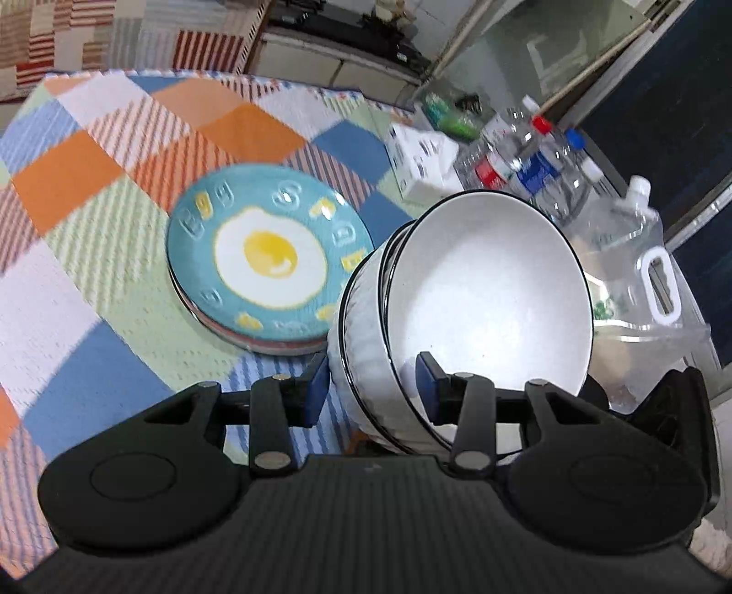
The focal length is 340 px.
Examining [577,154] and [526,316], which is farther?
[577,154]

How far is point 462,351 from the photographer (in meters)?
0.175

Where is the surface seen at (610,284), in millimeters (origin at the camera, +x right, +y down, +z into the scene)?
(292, 4, 340)

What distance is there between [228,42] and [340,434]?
1.264 m

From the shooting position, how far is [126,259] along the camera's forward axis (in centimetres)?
25.7

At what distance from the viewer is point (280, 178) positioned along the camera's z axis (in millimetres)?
343

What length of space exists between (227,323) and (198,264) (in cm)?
6.6

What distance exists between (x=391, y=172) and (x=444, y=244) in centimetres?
37.6

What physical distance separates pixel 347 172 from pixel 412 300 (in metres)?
0.340

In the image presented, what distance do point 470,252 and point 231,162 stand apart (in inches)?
12.89

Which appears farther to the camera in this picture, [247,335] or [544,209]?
[544,209]

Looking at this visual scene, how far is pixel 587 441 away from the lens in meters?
0.057

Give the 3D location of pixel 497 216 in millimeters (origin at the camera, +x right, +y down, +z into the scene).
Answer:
(65, -33, 164)

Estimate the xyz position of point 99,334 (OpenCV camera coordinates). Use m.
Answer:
(-0.224, 0.044, 0.214)

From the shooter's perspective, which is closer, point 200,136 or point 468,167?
point 200,136

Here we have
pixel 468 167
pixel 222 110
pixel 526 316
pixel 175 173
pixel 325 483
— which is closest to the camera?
pixel 325 483

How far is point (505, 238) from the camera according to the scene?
6.70 inches

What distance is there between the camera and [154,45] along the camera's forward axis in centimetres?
78.9

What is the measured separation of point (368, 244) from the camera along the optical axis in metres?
0.341

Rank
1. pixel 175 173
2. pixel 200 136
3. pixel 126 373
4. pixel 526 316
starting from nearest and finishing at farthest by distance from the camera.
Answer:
pixel 526 316, pixel 126 373, pixel 175 173, pixel 200 136

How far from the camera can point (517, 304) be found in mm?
175

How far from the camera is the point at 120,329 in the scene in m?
0.227

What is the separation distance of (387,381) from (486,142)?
20.79 inches
